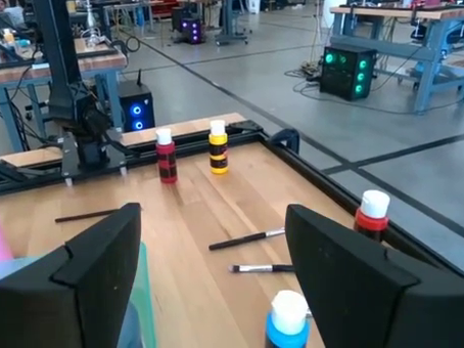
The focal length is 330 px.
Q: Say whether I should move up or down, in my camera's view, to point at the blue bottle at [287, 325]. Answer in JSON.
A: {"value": "down"}
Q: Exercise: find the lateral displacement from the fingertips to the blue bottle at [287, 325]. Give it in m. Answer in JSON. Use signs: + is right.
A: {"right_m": 0.069}
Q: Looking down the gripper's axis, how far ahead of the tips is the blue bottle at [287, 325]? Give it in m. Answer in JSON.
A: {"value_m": 0.100}
